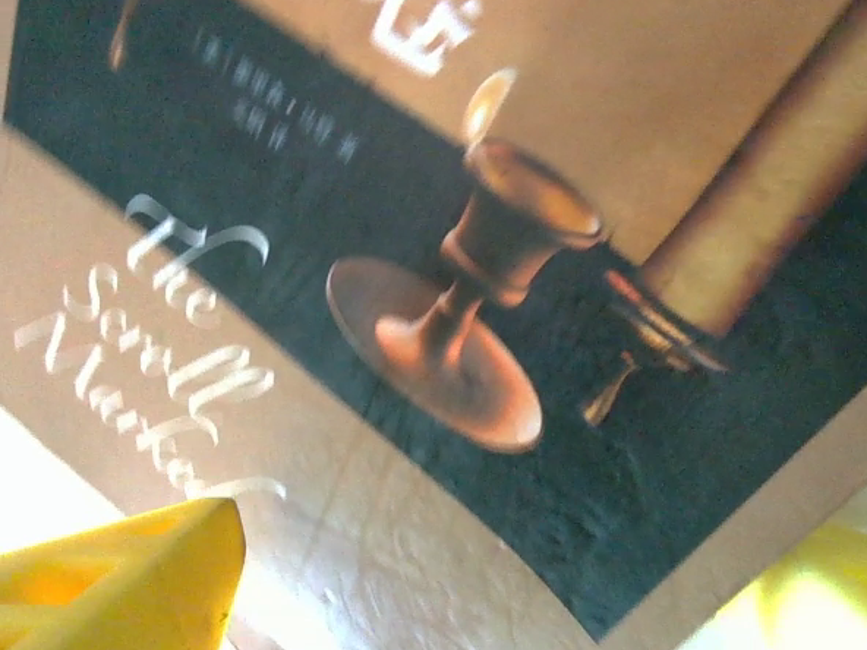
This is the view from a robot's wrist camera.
Query: I need the offset from my fingertips to the cover at [484, 264] along my own left/right, up/down and forward/back axes. [centimetres]
Result: 0.1 to the right, 4.4 up, 0.6 forward
